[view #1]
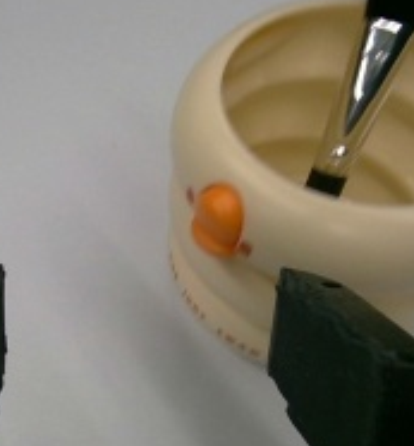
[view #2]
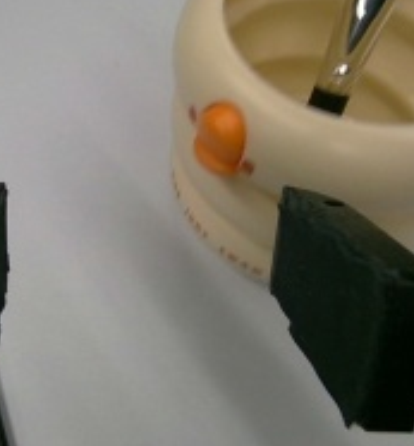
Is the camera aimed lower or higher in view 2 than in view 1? Lower
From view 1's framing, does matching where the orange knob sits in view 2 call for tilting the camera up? No
